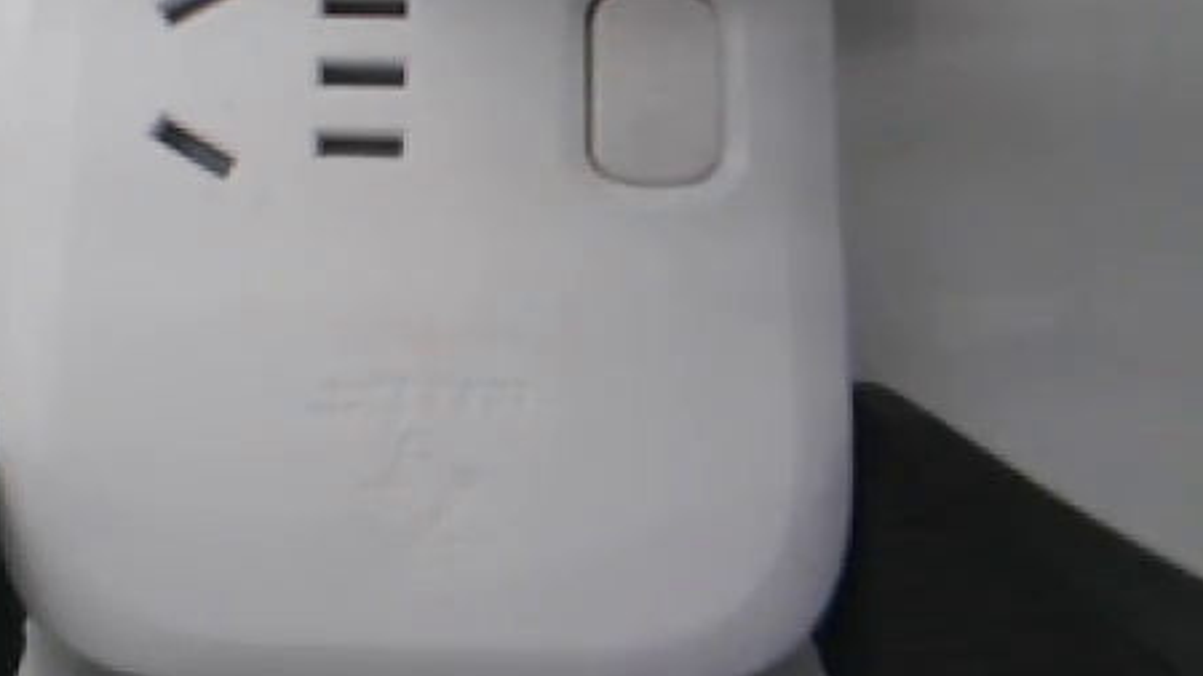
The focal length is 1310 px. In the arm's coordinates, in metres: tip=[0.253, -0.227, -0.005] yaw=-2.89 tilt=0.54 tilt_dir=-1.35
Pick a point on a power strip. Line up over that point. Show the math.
Power strip: pixel (426, 375)
Going straight down, the gripper lands at: (425, 539)
Offset right in the image ≈ -0.001 m
Offset up in the image ≈ 0.014 m
Image right, in the arm's axes = (cos(yaw), sin(yaw)) = (cos(-2.89), sin(-2.89)) = (-0.969, -0.249)
Image up, in the arm's axes = (-sin(yaw), cos(yaw)) = (0.249, -0.969)
Move = offset right × image right + offset up × image up = -0.001 × (-0.969, -0.249) + 0.014 × (0.249, -0.969) = (0.004, -0.013) m
Target = tip + move = (0.253, -0.227) + (0.004, -0.013) = (0.257, -0.240) m
Length of the move = √(0.004² + (-0.013)²) = 0.014 m
Lined up before moving (within 0.02 m)? 0.014 < 0.02, so yes
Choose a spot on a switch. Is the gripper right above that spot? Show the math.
Switch: pixel (658, 100)
Going straight down, the gripper lands at: (425, 539)
Offset right in the image ≈ 0.020 m
Offset up in the image ≈ 0.036 m
Image right, in the arm's axes = (cos(yaw), sin(yaw)) = (cos(-2.89), sin(-2.89)) = (-0.969, -0.249)
Image up, in the arm's axes = (-sin(yaw), cos(yaw)) = (0.249, -0.969)
Move = offset right × image right + offset up × image up = 0.020 × (-0.969, -0.249) + 0.036 × (0.249, -0.969) = (-0.010, -0.040) m
Target = tip + move = (0.253, -0.227) + (-0.010, -0.040) = (0.243, -0.267) m
Length of the move = √((-0.010)² + (-0.040)²) = 0.041 m
Lined up (within 0.02 m)? 0.041 ≥ 0.02, so no
